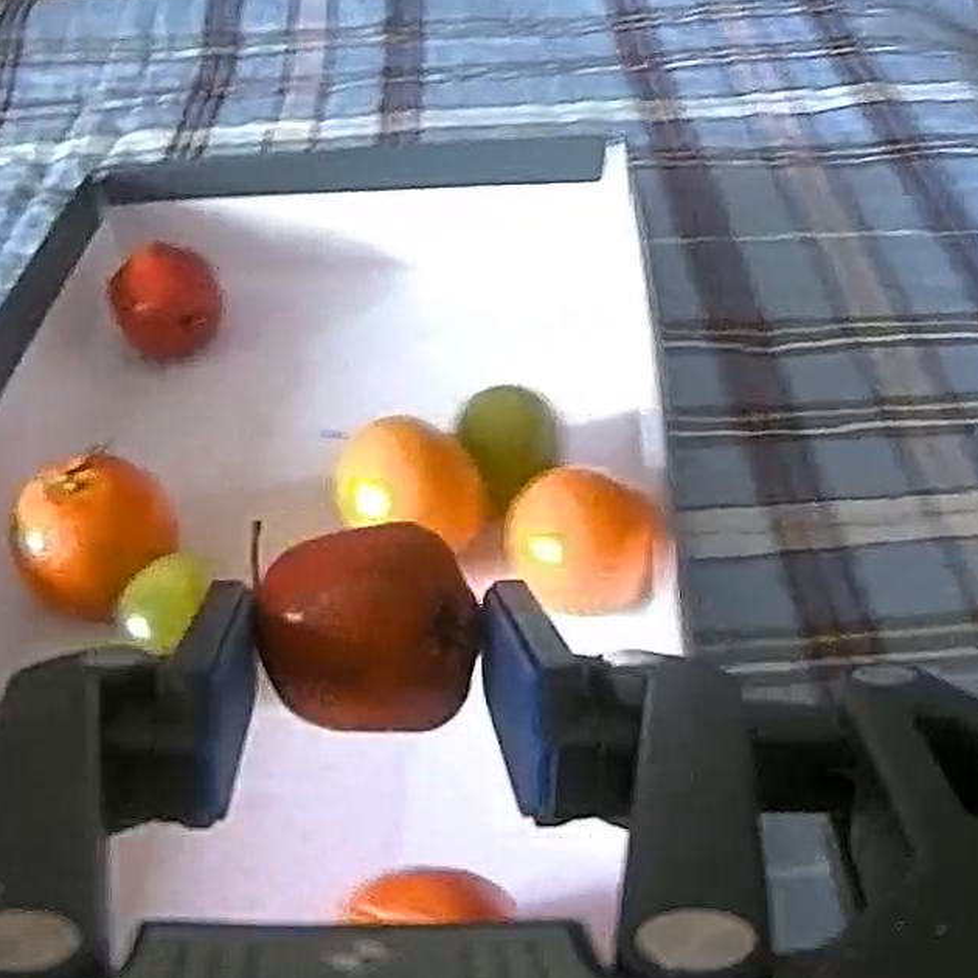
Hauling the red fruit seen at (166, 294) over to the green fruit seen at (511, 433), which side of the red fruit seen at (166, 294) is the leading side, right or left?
right
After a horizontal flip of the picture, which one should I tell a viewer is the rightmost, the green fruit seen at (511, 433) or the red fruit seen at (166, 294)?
the red fruit
